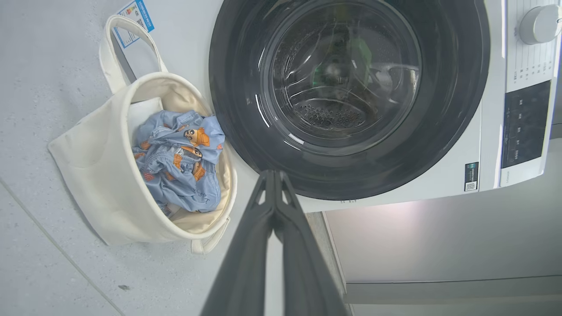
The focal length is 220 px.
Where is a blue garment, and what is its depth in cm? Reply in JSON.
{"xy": [180, 137], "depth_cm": 36.9}
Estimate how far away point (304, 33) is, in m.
0.427
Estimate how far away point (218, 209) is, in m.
0.435
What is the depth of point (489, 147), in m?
0.421
